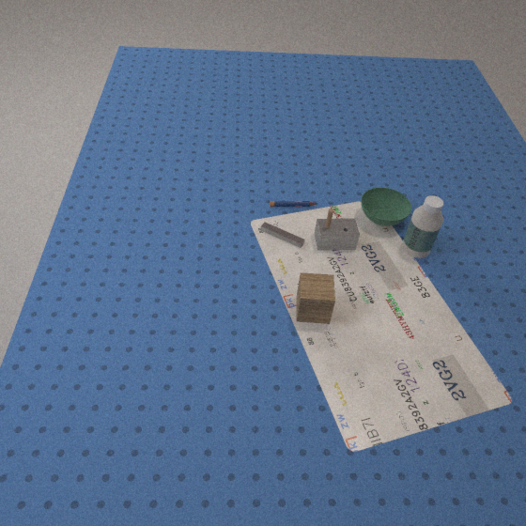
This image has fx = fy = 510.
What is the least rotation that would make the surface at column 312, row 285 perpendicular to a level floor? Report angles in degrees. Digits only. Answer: 90
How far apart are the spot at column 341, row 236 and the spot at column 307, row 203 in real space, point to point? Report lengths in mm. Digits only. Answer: 127
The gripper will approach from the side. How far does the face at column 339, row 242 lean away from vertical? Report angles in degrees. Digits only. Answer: 0
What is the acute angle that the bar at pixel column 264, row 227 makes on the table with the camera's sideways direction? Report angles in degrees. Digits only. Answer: 30
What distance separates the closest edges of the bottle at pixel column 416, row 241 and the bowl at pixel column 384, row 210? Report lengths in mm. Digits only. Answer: 19
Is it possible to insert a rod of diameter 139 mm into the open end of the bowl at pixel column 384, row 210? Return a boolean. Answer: false
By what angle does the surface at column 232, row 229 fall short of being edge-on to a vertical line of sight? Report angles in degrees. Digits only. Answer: 90
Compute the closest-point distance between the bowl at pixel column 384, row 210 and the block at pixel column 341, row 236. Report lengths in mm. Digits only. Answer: 30
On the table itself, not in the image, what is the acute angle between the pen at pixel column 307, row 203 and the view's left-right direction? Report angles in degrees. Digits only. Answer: 4
